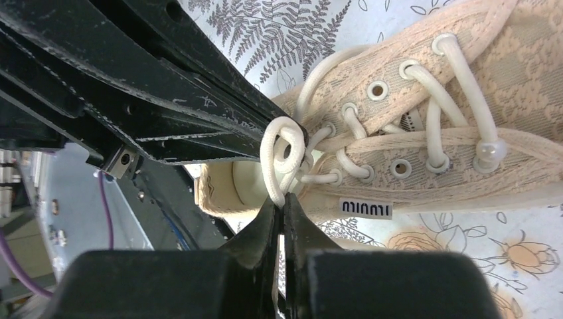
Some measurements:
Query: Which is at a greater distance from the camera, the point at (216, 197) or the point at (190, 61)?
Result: The point at (216, 197) is more distant.
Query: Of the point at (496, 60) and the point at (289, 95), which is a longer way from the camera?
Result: Probably the point at (289, 95).
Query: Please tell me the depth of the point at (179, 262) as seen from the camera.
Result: I'd say 3.3 centimetres.
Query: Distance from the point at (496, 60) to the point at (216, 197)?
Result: Just about 15.2 centimetres.
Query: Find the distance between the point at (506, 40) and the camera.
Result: 11.0 centimetres.
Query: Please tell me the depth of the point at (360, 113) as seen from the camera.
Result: The camera is 13.4 centimetres from the point at (360, 113).
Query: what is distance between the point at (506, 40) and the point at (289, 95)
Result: roughly 9.5 centimetres
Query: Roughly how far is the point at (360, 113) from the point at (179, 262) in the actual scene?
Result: It comes to 11.7 centimetres.
